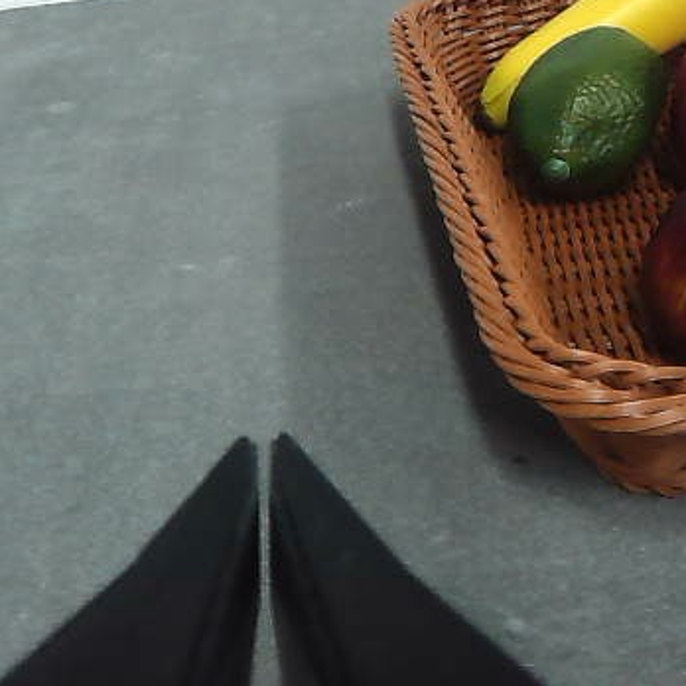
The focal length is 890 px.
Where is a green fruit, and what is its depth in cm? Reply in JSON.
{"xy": [586, 107], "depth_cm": 33.2}
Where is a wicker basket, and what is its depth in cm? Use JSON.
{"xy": [550, 267], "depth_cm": 32.6}
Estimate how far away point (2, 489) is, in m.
0.283
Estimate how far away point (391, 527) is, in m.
0.253
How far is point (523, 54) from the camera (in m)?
0.398
